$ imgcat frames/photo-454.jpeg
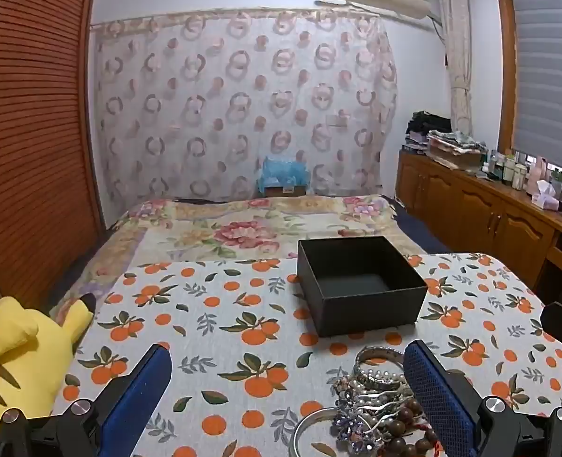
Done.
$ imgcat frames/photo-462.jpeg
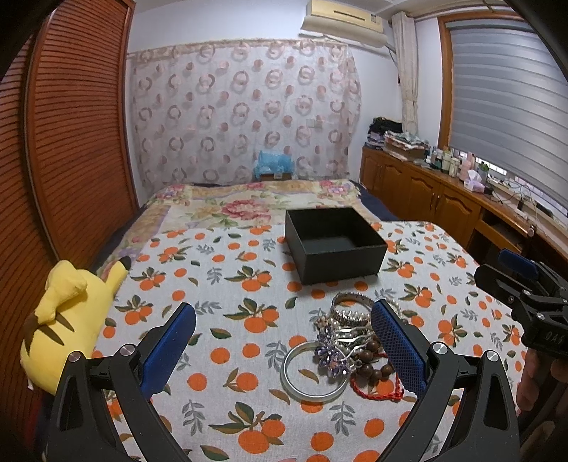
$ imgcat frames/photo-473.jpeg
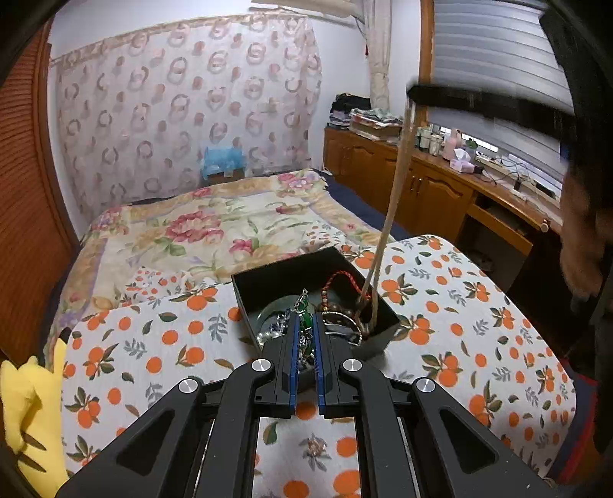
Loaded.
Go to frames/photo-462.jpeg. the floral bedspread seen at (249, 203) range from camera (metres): 1.27
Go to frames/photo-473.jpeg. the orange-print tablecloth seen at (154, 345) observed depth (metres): 0.22
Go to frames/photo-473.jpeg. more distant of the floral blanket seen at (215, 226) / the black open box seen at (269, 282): floral blanket
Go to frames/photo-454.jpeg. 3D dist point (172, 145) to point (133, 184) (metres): 0.44
